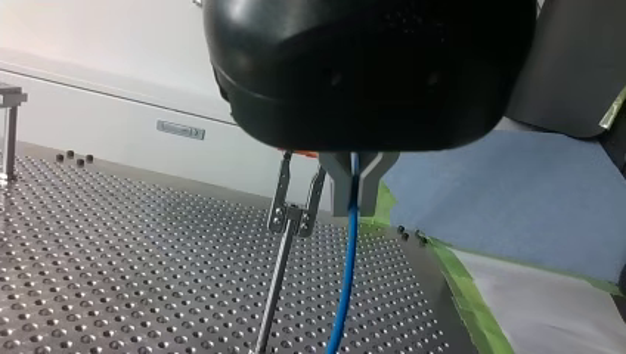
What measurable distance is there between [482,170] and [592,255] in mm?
292

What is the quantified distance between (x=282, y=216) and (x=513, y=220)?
75.6 centimetres

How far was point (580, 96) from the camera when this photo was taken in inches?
44.60

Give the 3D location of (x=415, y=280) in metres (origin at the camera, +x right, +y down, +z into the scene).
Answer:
(0.119, 0.110, 0.549)

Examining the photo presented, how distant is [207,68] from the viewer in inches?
52.14

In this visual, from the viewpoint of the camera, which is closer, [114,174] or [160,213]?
[160,213]

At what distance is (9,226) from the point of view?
0.437m

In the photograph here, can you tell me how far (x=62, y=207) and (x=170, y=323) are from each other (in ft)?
0.802

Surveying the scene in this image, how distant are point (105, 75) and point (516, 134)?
3.689ft

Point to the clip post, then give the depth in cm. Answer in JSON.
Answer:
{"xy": [294, 217], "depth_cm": 31.0}

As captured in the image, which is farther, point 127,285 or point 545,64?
point 545,64

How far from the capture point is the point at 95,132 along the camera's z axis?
114.9 cm

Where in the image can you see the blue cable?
[346,285]

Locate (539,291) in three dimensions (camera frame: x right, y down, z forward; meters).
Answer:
(0.310, 0.140, 0.630)

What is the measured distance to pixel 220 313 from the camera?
1.261 ft

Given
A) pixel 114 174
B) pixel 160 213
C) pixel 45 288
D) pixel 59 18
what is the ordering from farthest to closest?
pixel 59 18
pixel 114 174
pixel 160 213
pixel 45 288

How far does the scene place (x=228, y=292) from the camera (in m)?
0.422

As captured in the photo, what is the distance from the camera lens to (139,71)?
4.371 ft

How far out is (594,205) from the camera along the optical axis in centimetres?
96.6
